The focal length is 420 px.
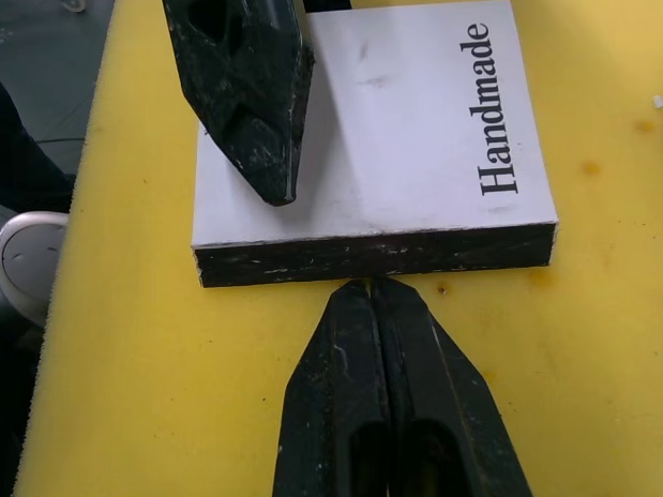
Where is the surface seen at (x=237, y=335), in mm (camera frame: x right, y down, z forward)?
(-22, 20, 98)

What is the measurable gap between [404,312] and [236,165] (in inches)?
1.86

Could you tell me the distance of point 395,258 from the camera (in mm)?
97

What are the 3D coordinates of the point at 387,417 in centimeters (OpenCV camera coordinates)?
(0.8, 2.4, 6.1)

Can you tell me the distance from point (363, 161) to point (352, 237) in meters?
0.019

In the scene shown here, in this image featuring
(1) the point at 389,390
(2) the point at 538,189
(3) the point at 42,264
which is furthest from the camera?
(3) the point at 42,264

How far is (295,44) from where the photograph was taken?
0.077 metres

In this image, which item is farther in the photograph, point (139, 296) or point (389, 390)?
point (139, 296)

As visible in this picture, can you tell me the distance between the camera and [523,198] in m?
0.095

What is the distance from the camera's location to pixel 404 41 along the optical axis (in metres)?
0.108

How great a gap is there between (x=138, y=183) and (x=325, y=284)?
6.0 cm

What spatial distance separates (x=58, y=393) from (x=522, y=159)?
0.119 metres

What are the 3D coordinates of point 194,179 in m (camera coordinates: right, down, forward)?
(-0.037, -0.019, 0.115)

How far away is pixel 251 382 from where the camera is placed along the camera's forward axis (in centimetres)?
9.4

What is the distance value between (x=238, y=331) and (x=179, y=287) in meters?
0.019

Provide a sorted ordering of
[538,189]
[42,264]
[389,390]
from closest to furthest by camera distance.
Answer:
[389,390]
[538,189]
[42,264]

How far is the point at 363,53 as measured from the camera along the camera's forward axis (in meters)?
0.107

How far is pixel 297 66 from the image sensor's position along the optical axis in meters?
0.079

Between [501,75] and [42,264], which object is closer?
[501,75]

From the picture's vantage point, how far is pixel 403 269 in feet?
0.323

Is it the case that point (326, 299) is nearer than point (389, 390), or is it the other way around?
point (389, 390)

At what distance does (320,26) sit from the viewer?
11.2 centimetres

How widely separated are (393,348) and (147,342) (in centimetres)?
6.1
